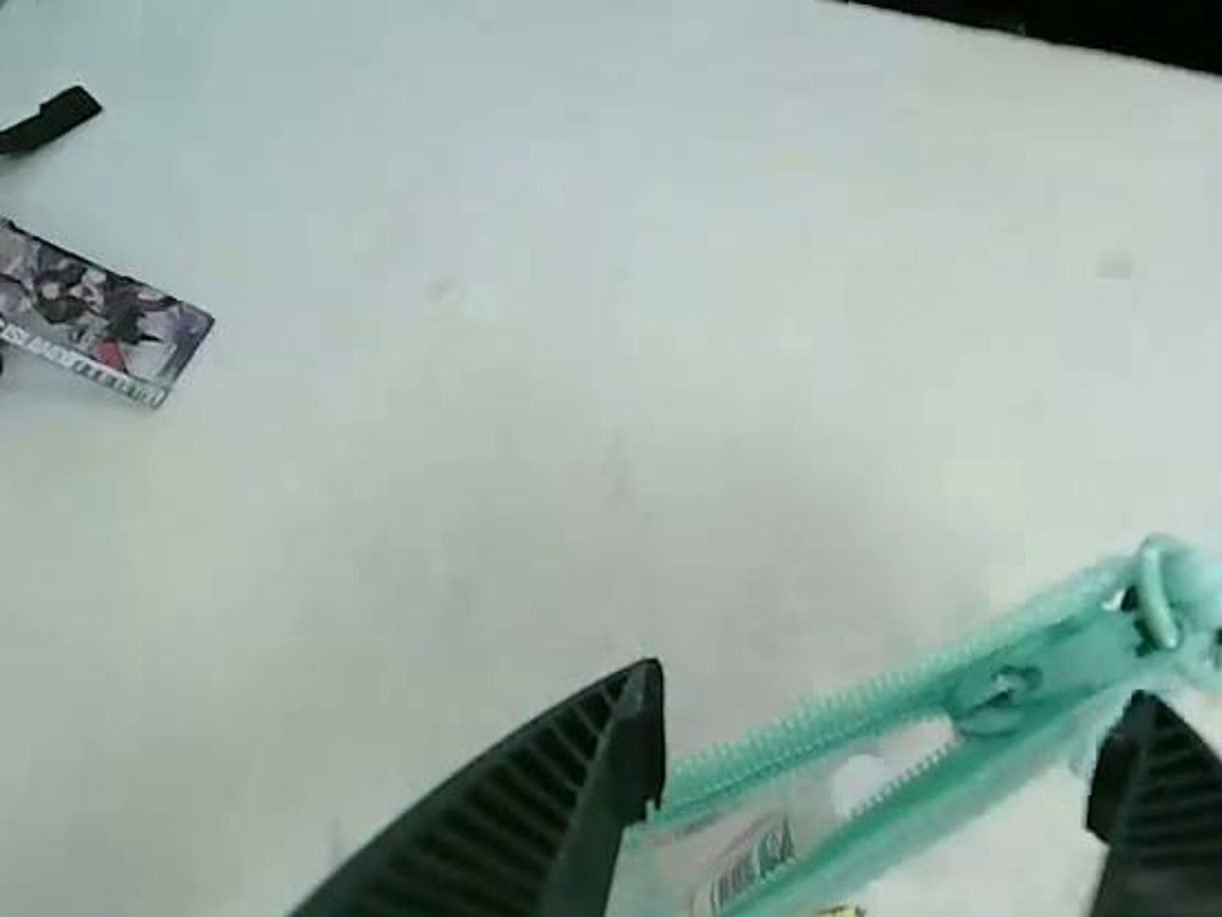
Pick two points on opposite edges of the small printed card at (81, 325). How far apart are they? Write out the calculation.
True size ≈ 4.5 cm
Edge pixels: (64, 365), (107, 270)
Apparent size = √((107 − 64)² + (365 − 270)²) = 104 px
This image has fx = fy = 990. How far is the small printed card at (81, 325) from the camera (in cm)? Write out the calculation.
Distance from the camera = focal length × true size ÷ apparent size = 990 × 4.5 ÷ 104 = 42.8 cm
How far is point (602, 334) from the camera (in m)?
0.413
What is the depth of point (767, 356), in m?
0.401
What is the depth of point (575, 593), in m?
0.370
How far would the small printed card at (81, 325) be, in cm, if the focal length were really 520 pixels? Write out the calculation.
Distance from the camera = focal length × true size ÷ apparent size = 520 × 4.5 ÷ 104 = 22.5 cm
